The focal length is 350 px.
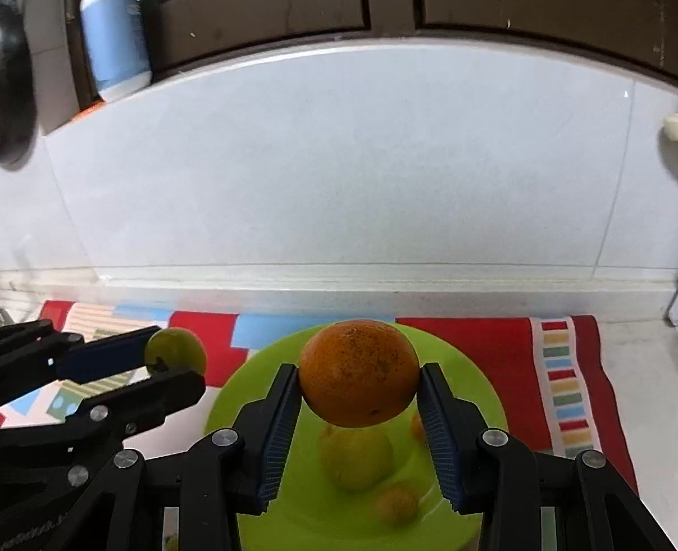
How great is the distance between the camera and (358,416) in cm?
10.7

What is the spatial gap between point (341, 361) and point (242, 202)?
0.22 metres

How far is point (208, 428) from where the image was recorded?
0.762 ft

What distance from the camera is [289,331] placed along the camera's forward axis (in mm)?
324

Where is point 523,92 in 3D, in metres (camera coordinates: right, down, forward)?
(0.131, -0.133, 0.199)

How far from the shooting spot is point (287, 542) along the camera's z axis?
0.539ft

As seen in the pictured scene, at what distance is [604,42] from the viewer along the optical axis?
194 millimetres

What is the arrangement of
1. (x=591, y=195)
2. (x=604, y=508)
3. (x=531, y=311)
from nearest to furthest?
(x=604, y=508), (x=591, y=195), (x=531, y=311)

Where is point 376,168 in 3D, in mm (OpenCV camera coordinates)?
(28, -82, 257)

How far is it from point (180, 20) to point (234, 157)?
175mm

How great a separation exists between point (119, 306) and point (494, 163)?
44.5cm

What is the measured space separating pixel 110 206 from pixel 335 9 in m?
0.30

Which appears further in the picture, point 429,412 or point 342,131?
point 342,131

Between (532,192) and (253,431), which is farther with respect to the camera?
(532,192)

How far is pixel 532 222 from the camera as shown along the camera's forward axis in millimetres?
259

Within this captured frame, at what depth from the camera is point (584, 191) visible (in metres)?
0.23

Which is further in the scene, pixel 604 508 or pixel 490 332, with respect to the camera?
pixel 490 332

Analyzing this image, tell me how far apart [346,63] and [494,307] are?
24.1 cm

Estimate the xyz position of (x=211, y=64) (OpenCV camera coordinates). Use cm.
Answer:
(-12.2, -19.6, 26.5)

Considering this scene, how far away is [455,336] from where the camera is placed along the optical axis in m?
0.29

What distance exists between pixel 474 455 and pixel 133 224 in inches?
14.74

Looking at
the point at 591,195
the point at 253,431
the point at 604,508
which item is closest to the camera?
the point at 604,508

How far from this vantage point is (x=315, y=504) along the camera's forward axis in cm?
19.4
